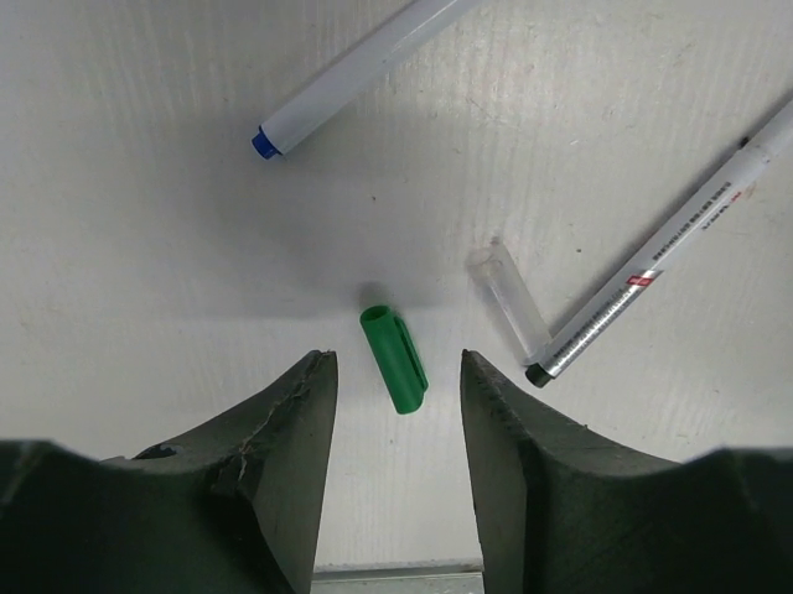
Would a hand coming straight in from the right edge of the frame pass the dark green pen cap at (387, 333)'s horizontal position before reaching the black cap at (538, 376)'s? no
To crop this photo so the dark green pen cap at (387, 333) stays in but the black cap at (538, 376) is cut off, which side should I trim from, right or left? right
